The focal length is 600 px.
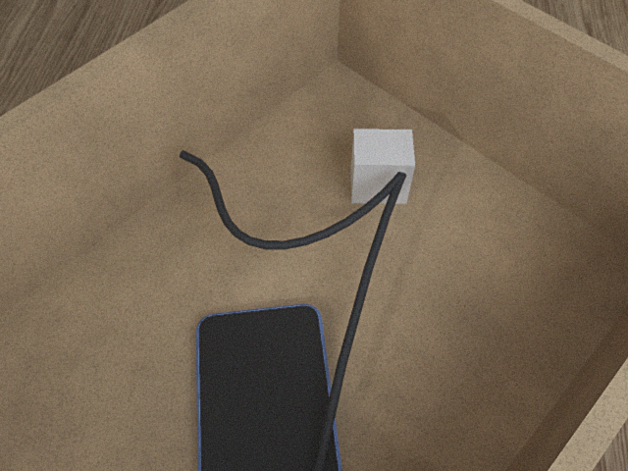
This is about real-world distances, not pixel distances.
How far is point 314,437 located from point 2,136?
22.1 centimetres

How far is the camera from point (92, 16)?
52.1cm

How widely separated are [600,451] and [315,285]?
20.0 centimetres

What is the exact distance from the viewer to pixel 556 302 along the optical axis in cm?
37.4

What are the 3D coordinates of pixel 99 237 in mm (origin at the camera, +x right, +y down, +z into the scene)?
(-142, 2, 397)

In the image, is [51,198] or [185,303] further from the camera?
[185,303]

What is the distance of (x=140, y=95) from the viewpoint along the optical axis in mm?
347

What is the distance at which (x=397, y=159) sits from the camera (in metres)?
0.379

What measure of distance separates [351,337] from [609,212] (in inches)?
7.49

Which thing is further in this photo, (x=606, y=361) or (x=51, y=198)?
(x=51, y=198)

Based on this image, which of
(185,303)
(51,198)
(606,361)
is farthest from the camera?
(185,303)

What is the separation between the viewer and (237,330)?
0.356 m

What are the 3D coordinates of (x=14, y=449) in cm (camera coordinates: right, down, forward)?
(-16.4, 11.7, 32.9)

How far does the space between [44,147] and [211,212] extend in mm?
121

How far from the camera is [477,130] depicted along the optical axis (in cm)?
42.3

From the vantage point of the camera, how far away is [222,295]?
37.7 cm

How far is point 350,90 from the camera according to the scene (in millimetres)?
469

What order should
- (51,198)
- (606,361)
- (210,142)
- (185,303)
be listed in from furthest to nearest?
(210,142)
(185,303)
(51,198)
(606,361)

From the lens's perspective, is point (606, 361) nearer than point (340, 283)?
Yes

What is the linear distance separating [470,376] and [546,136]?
0.158m

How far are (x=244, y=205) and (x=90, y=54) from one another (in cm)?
20.5

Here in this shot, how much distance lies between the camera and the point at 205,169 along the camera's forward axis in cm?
37.0

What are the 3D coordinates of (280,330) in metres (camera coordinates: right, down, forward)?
(-0.020, 0.056, 0.356)
